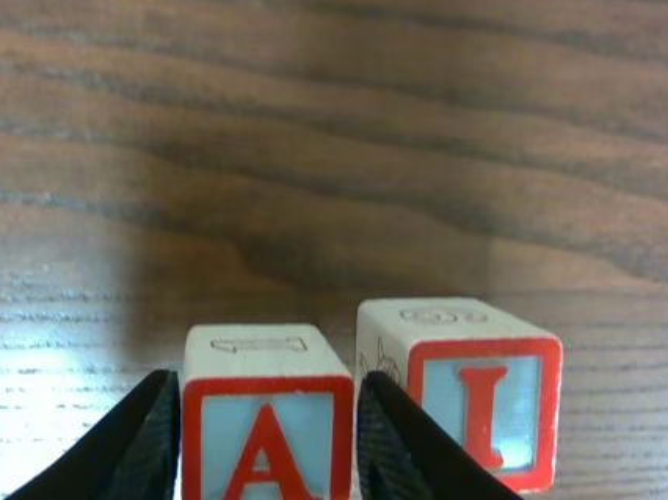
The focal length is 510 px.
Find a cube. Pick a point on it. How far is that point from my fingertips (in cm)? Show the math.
Where the fingertips would meet: pixel (258, 398), depth ≈ 9.5 cm
Cube: pixel (268, 387), depth ≈ 8.2 cm
Forward = object depth − fingertip depth = 8.2 − 9.5 = -1.3 cm
Right of the fingertips ≈ 0.2 cm
Down from the fingertips ≈ -0.6 cm
Total distance = √(forward² + right² + down²) = √((-1.3)² + 0.2² + (-0.6)²) = 1.4 cm
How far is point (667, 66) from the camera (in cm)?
12.3
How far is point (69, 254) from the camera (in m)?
0.109
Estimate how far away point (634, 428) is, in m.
0.130
